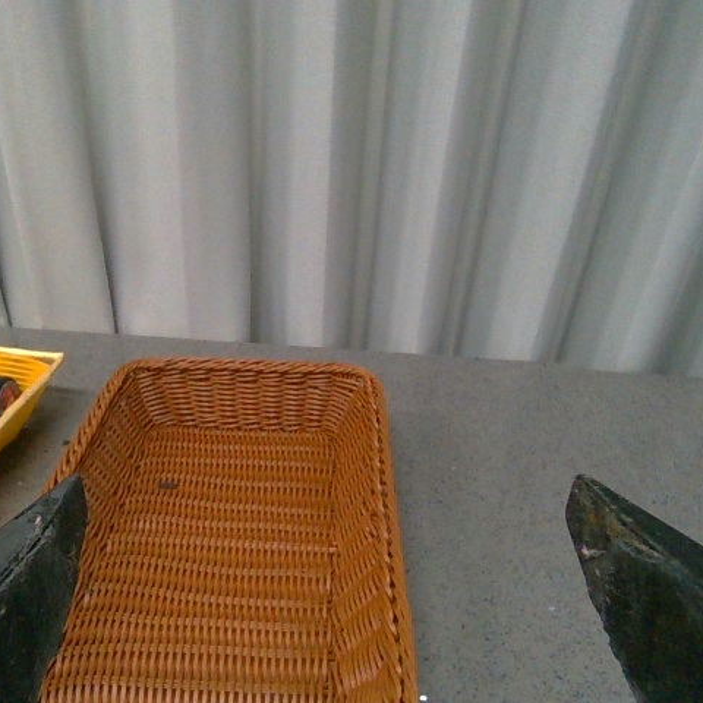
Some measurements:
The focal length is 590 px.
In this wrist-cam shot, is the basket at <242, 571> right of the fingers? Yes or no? no
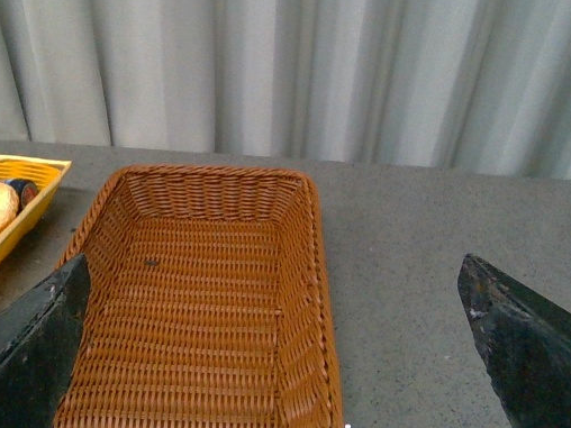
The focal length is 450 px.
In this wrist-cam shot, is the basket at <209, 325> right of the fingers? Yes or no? no
